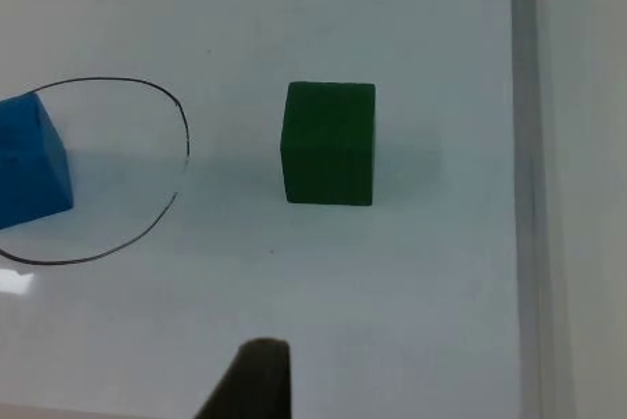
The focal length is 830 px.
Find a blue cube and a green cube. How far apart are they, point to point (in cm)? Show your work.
Blue cube: pixel (8, 165), depth ~ 43.7 cm
Green cube: pixel (325, 147), depth ~ 42.9 cm
Difference across the image ~ 16.5 cm
Depth difference = 43.7 - 42.9 = 0.8 cm
Straight-line distance = sqrt(difference across the image**2 + depth difference**2) = sqrt(16.5**2 + 0.8**2) = 16.5 cm
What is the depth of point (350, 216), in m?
0.46
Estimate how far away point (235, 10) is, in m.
0.59
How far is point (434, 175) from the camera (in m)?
0.48
